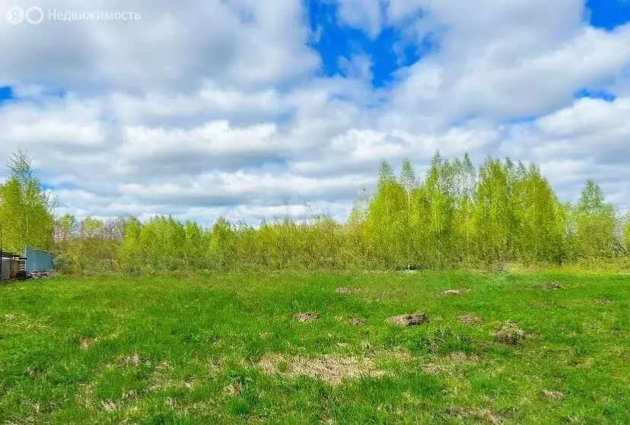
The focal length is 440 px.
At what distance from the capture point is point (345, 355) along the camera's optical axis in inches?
485

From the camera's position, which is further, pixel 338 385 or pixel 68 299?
pixel 68 299

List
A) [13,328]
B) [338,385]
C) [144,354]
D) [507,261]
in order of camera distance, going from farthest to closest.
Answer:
[507,261] > [13,328] > [144,354] > [338,385]

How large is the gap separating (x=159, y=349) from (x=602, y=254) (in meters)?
49.6

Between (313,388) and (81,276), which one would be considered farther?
(81,276)

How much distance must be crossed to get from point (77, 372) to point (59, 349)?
2622 mm

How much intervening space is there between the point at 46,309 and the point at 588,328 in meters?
21.5

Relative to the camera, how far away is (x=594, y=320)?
16.4 meters

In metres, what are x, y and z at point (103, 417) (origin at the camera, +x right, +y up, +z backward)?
(-3.88, -3.77, -8.06)

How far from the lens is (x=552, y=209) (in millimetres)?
49219

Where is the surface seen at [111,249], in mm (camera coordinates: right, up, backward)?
(-31875, -5839, -68750)

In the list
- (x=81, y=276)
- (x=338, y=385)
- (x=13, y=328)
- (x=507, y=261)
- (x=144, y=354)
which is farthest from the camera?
(x=507, y=261)

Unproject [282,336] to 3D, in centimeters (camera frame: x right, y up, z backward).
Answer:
(-106, -405, -1435)

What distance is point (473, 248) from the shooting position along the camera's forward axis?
48.9 metres

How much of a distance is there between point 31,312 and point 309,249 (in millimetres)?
35627

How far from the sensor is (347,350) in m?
12.7

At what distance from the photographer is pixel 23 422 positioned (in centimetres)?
806

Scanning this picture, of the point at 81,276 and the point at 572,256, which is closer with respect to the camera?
the point at 81,276

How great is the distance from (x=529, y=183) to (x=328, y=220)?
23.9 metres

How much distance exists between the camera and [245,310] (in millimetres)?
19281

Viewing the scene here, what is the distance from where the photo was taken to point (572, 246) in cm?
4794

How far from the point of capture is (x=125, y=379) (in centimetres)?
1019

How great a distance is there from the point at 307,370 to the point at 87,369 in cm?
554
